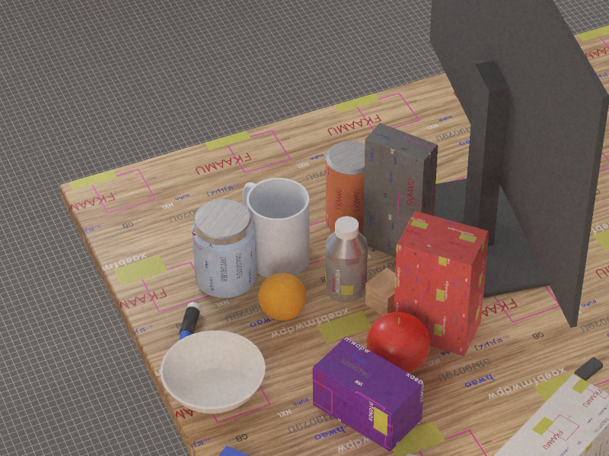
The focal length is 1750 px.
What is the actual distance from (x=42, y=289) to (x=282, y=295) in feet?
3.418

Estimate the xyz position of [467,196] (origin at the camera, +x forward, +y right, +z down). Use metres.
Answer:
(2.324, 0.217, -0.042)

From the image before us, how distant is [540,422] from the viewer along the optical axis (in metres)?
2.031

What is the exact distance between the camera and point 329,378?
2.089 metres

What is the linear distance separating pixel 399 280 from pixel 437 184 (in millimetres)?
299

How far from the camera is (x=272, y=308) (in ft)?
7.275

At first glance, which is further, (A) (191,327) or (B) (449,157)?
(B) (449,157)

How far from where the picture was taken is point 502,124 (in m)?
2.185

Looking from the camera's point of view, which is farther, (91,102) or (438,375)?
(91,102)

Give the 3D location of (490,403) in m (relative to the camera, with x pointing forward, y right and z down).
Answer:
(2.147, 0.228, 0.215)

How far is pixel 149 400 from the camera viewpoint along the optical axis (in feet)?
9.716

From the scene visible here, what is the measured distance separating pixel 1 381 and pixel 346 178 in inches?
38.32

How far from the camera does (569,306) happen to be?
81.42 inches

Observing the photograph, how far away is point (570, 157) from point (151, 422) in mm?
1180

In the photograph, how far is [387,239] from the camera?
7.596 ft

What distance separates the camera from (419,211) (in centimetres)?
225.0

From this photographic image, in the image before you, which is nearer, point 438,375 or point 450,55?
point 438,375
